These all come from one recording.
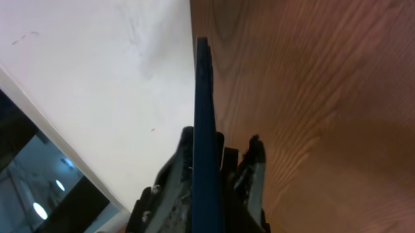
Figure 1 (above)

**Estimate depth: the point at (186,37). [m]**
0.539 m

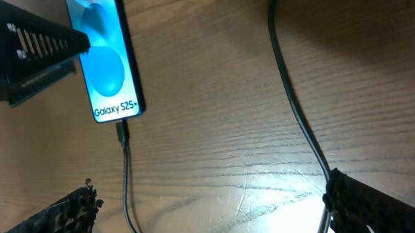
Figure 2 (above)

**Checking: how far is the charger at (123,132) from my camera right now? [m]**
0.262 m

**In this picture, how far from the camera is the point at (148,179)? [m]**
0.265 m

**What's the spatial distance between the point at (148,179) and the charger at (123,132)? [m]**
0.061 m

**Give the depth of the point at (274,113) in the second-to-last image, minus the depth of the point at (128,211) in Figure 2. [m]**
0.209 m

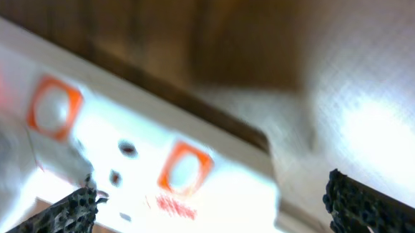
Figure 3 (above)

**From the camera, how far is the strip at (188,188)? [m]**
0.091 m

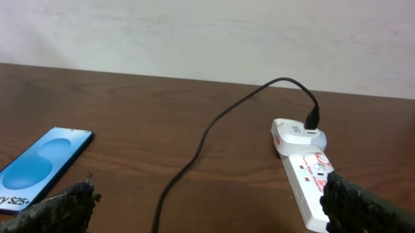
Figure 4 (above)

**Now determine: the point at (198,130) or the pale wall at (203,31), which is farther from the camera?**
The pale wall at (203,31)

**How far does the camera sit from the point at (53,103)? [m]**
0.458 m

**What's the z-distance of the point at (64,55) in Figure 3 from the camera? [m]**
0.091 m

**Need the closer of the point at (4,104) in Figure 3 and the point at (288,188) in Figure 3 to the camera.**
The point at (4,104) in Figure 3

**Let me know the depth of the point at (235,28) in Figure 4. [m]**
0.555 m

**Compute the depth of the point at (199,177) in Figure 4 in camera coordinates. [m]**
0.325 m

